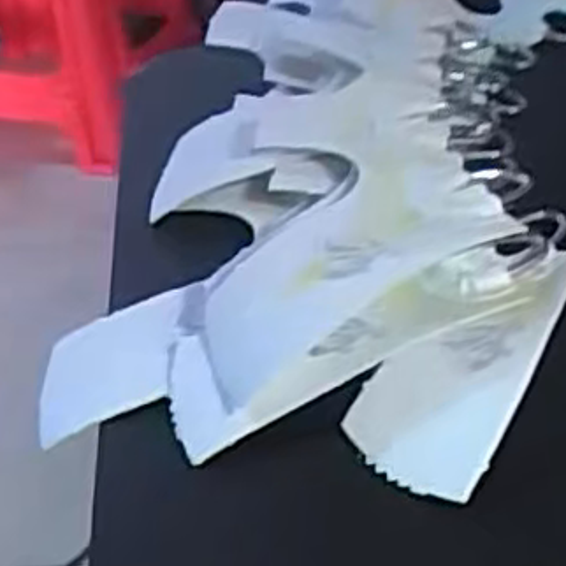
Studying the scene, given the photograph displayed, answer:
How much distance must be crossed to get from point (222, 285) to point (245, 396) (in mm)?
39

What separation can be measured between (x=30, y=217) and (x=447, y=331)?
129.6cm

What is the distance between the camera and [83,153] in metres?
1.490

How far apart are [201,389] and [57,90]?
1237 millimetres

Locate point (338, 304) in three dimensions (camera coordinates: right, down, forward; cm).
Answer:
(1.4, 0.6, 28.4)

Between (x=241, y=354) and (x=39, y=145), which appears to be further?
(x=39, y=145)

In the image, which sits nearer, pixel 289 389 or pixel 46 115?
pixel 289 389

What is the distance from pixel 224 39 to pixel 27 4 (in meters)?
1.119

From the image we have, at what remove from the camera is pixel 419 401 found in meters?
0.281

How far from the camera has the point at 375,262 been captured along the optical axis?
0.286 m

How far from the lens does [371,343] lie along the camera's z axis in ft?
0.939

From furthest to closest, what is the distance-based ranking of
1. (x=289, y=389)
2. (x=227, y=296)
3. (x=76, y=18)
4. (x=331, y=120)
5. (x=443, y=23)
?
(x=76, y=18)
(x=443, y=23)
(x=331, y=120)
(x=227, y=296)
(x=289, y=389)

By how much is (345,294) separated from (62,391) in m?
0.082

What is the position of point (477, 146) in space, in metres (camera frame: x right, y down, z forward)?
(0.058, -0.040, 0.336)

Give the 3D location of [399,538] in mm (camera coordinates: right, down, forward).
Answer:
(31, 67, 291)

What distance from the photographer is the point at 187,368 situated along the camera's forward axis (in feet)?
0.978

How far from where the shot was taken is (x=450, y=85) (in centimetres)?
35.0

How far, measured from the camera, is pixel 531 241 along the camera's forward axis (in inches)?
12.35

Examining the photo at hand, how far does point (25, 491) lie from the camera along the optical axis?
1226 millimetres

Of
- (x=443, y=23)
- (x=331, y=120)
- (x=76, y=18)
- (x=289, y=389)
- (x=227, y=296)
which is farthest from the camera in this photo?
(x=76, y=18)

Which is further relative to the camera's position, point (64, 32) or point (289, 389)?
point (64, 32)

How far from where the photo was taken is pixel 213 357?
0.970ft

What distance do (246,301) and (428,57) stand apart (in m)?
0.111
